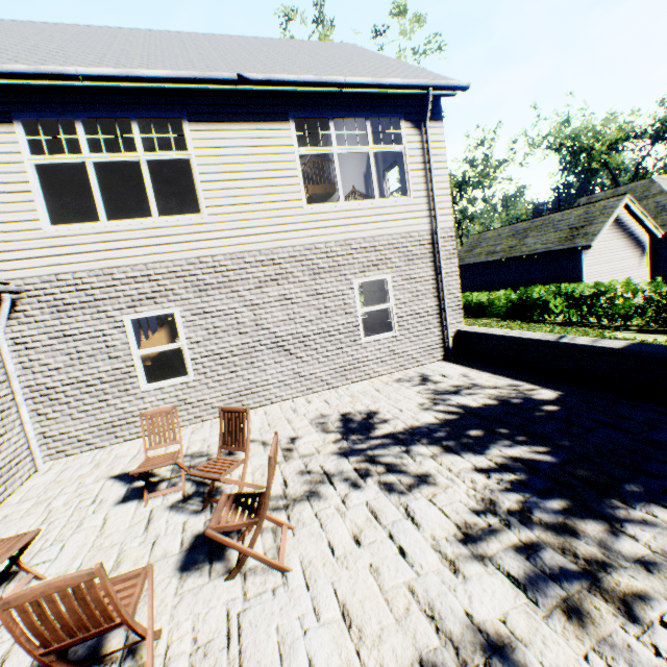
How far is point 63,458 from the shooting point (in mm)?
6594

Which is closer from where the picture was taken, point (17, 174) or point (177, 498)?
point (177, 498)

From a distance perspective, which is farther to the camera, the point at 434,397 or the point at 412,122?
the point at 412,122

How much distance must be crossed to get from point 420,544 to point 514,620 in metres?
0.91

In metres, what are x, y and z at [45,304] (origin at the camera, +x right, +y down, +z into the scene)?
(-5.43, -0.54, 6.29)

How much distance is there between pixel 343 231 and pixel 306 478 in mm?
5647

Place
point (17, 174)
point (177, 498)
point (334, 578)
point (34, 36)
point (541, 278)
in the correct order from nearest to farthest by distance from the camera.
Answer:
point (334, 578), point (177, 498), point (17, 174), point (34, 36), point (541, 278)

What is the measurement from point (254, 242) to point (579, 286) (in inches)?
578

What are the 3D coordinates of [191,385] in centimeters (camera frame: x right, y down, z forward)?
(-308, 112, 723)

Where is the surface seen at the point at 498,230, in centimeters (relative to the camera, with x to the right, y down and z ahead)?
(1230, -764, 2483)

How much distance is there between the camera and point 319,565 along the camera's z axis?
3.09m

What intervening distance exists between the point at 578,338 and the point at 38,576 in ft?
27.7

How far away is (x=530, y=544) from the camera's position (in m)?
2.95

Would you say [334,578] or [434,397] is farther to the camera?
[434,397]

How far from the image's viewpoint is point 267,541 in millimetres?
3492

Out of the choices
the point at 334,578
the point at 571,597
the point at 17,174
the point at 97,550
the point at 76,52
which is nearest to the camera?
the point at 571,597

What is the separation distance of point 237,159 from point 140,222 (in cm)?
238

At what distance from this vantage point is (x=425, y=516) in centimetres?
349

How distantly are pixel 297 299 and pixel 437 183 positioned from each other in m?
4.79

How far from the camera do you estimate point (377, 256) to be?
8.34 metres

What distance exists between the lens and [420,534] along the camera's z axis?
327 cm

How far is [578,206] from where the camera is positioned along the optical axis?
19438mm

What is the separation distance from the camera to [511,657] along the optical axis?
214 cm
